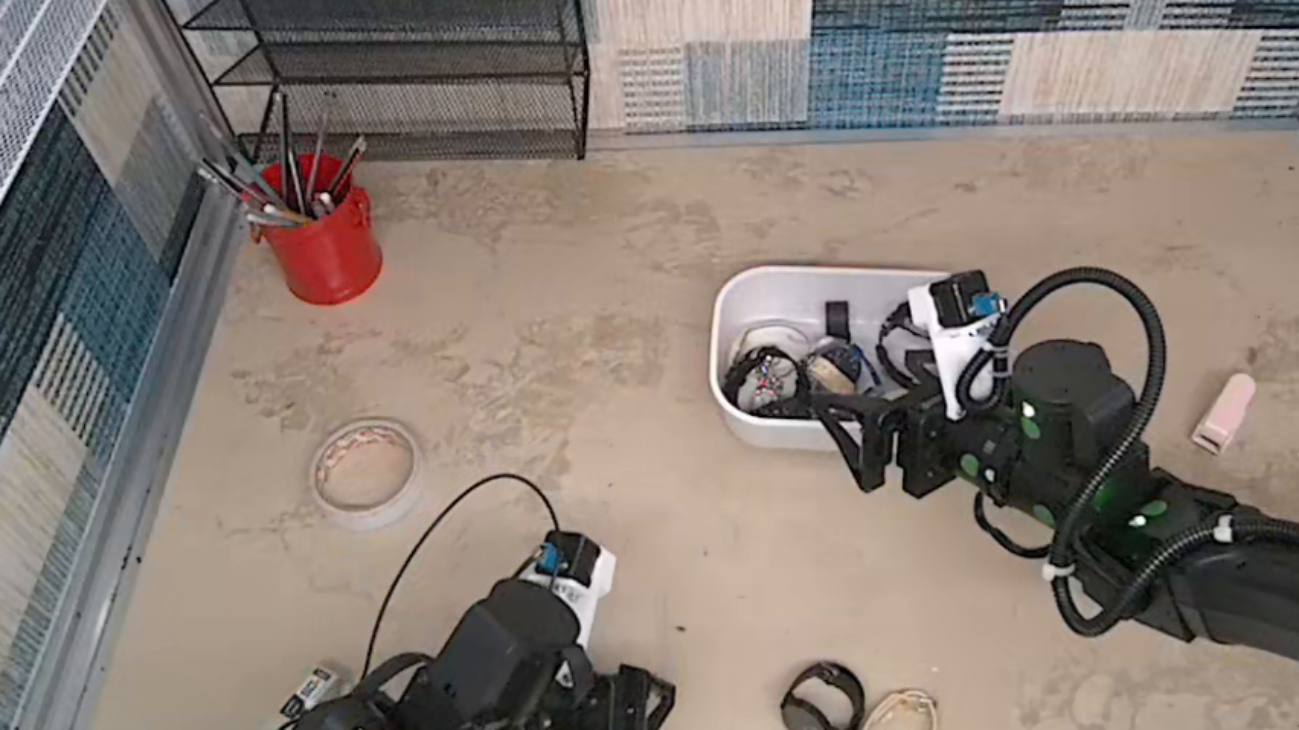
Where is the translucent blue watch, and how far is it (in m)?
(834, 369), 0.981 m
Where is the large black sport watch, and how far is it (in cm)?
(763, 378), 102.3 cm
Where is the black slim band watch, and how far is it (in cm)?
(824, 704), 86.2 cm
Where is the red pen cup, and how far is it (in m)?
(331, 256), 1.100 m
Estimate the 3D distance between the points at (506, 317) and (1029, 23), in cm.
59.8
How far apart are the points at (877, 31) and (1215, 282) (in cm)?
41.3
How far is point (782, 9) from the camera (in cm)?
115.4
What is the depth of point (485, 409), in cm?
102.6
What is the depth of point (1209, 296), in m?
1.102
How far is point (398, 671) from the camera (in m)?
0.652
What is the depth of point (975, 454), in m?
0.752
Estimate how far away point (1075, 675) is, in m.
0.875
